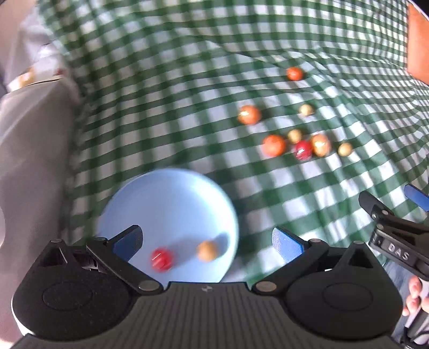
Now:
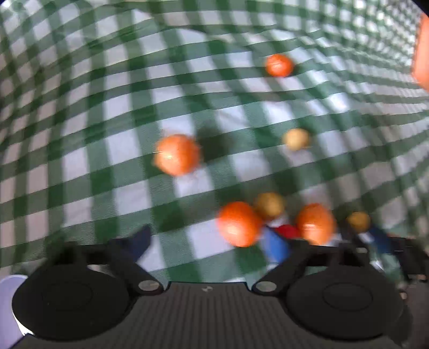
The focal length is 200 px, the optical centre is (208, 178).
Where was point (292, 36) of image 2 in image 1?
[301, 54]
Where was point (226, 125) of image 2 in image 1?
[270, 104]
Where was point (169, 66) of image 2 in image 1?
[233, 76]
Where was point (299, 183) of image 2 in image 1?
[309, 129]
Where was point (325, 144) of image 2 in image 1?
[323, 113]
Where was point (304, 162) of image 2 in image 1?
[311, 120]
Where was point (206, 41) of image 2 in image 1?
[252, 61]
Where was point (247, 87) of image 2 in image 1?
[277, 86]
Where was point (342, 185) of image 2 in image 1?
[335, 132]
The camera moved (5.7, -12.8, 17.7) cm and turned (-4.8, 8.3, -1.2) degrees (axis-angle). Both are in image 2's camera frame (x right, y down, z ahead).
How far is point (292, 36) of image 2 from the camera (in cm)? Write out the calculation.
In image 1: (301, 54)
Lens distortion: too large to triangulate
Depth: about 27.5 cm
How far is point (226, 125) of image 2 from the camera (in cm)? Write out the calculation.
In image 1: (270, 104)
Lens distortion: too large to triangulate
Depth: about 20.6 cm
